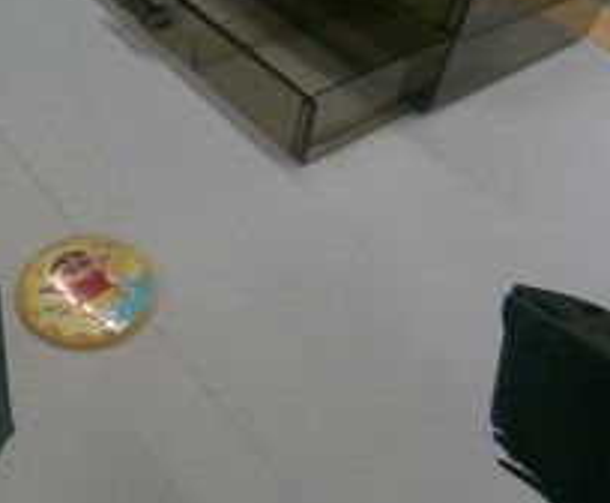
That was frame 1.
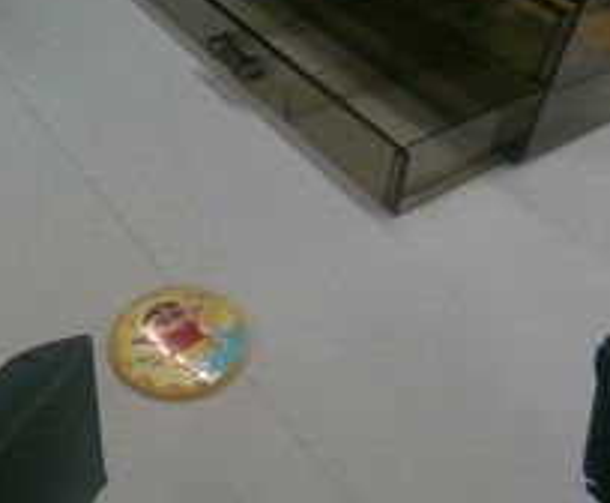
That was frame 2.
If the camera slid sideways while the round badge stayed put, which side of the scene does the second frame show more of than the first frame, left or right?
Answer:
left
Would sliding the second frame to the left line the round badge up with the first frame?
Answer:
yes
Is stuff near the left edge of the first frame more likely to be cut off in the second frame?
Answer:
no
